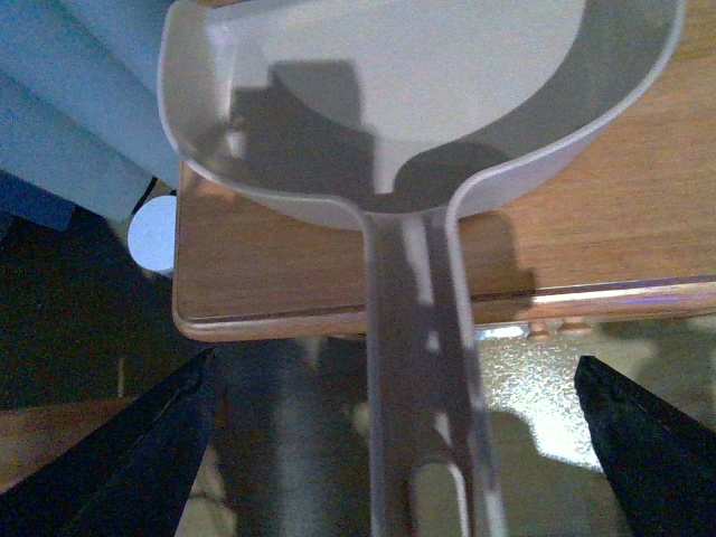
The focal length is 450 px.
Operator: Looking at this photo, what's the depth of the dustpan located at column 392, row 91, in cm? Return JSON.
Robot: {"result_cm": 23}
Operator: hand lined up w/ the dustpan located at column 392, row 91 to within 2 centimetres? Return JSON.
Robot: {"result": false}
